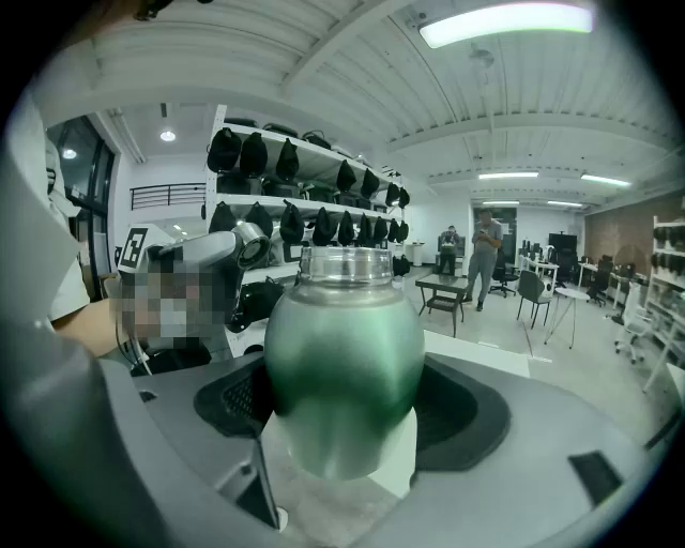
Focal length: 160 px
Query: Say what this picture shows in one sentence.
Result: A wide-angle view from a gripper shows a shiny green metal bottle held between its jaws, with a large workspace full of shelves and furniture behind it.
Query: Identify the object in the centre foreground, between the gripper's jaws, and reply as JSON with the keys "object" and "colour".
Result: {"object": "metal bottle", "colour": "green and silver"}
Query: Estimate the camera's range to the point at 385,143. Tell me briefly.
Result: It's about 234cm away.
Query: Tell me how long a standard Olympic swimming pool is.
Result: A standard Olympic swimming pool is 50 metres long.
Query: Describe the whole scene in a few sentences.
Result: The view looks out over a bright indoor workspace with a white ceiling and long ceiling lights. Shelves lined with dark hanging items stand behind the gripper, and two people are standing farther back near tables and chairs. A shiny metal container fills the middle of the foreground, and part of another person and a device with a black-and-white marker are on the left.
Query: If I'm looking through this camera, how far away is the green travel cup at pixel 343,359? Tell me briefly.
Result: About 5cm from the camera.
